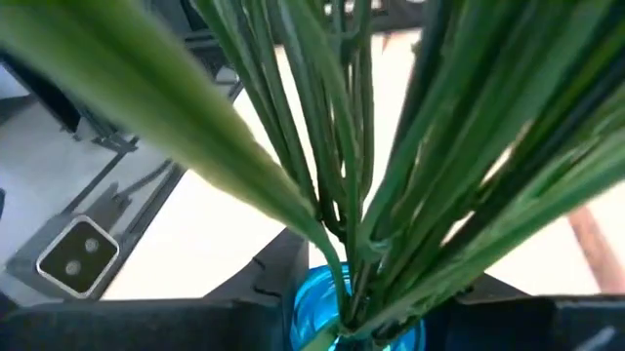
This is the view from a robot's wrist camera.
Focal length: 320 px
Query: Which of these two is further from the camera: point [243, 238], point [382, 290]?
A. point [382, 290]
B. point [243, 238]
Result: B.
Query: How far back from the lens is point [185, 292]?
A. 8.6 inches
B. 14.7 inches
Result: A.
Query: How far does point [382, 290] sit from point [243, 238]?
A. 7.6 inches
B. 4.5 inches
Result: A.
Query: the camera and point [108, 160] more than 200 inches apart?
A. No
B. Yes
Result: A.
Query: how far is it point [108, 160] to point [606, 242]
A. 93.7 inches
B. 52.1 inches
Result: A.
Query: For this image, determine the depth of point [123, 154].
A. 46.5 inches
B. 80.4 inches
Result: B.
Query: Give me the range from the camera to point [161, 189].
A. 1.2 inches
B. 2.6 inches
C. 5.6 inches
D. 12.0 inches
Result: D.
